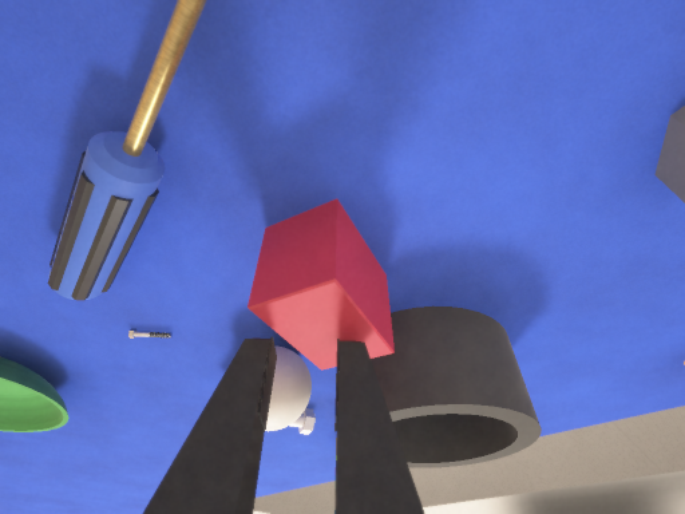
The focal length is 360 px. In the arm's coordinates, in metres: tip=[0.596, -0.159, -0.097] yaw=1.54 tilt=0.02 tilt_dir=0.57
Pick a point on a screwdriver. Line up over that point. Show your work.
Screwdriver: pixel (118, 180)
Where the gripper would land: (306, 339)
Offset right in the image ≈ -0.052 m
Offset up in the image ≈ 0.052 m
Image right, in the arm's axes = (cos(yaw), sin(yaw)) = (cos(1.54), sin(1.54)) = (0.031, 1.000)
Image up, in the arm's axes = (-sin(yaw), cos(yaw)) = (-1.000, 0.031)
Move = offset right * image right + offset up * image up = -0.052 * (0.031, 1.000) + 0.052 * (-1.000, 0.031) = (-0.054, -0.050) m
Target = tip + move = (0.596, -0.159) + (-0.054, -0.050) = (0.542, -0.209) m
Distance to move = sqrt((-0.054)^2 + (-0.050)^2) = 0.074 m
Lined up before the move (within 0.02 m)? 0.074 >= 0.02, so no
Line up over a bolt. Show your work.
Bolt: pixel (135, 333)
Where the gripper would land: (306, 339)
Offset right in the image ≈ -0.096 m
Offset up in the image ≈ -0.057 m
Image right, in the arm's axes = (cos(yaw), sin(yaw)) = (cos(1.54), sin(1.54)) = (0.031, 1.000)
Image up, in the arm's axes = (-sin(yaw), cos(yaw)) = (-1.000, 0.031)
Move = offset right * image right + offset up * image up = -0.096 * (0.031, 1.000) + (-0.057) * (-1.000, 0.031) = (0.054, -0.098) m
Target = tip + move = (0.596, -0.159) + (0.054, -0.098) = (0.650, -0.257) m
Distance to move = sqrt(0.054^2 + (-0.098)^2) = 0.112 m
Lined up before the move (within 0.02 m)? 0.112 >= 0.02, so no
